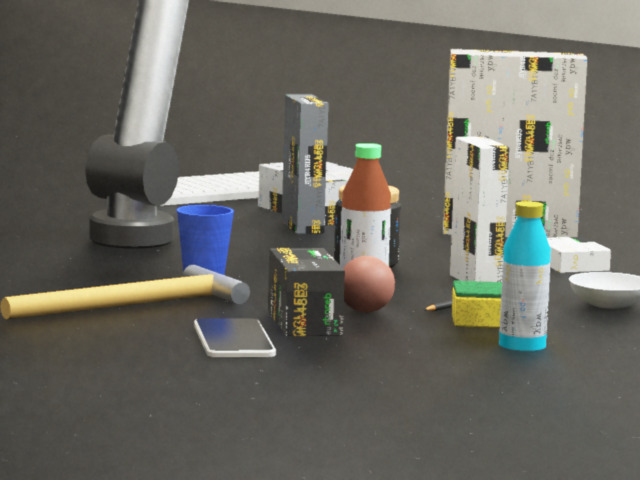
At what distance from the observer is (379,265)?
272.3cm

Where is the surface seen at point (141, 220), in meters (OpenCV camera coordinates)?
(-0.236, -0.026, 3.079)

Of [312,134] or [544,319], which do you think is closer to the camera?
[544,319]

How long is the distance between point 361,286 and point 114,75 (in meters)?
2.18

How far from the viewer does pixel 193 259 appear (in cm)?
286.8

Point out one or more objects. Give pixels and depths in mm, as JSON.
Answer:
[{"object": "cup", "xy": [205, 236], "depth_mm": 2856}, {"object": "bottle", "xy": [525, 281], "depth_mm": 2572}]

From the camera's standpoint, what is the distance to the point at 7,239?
3.10m

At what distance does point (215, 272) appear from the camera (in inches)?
110.77

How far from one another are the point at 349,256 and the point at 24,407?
61.8 cm

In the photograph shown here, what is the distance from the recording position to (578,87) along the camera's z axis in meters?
3.18

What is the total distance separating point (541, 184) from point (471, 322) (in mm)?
567

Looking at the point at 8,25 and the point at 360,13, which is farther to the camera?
the point at 360,13

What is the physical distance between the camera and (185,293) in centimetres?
277.3

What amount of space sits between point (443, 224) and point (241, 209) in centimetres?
30.9

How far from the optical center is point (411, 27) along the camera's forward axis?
5916mm

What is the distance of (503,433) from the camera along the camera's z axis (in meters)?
2.25

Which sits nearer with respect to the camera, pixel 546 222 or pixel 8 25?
pixel 546 222

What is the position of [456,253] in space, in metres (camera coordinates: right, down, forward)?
(0.173, 0.017, 2.943)
